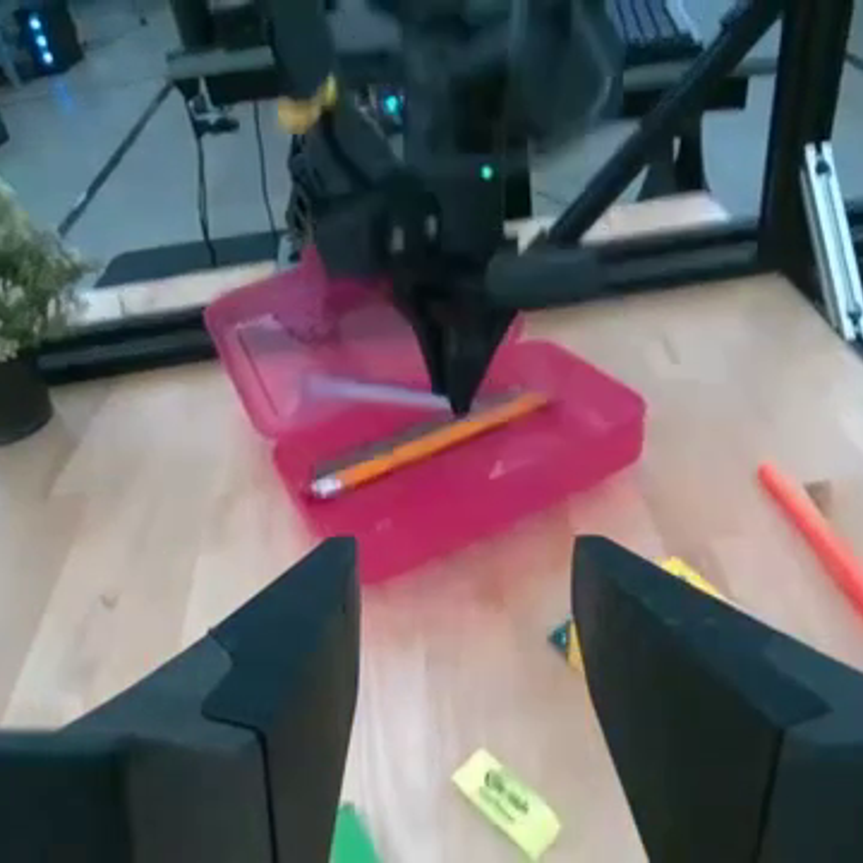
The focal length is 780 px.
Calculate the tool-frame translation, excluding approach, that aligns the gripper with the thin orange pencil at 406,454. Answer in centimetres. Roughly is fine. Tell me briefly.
Move 1 cm left and 13 cm down.

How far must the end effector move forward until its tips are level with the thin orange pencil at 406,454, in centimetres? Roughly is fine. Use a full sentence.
Ignoring sideways offset, the thin orange pencil at 406,454 is ahead of the fingertips along the gripper's pointing direction by 39 cm.

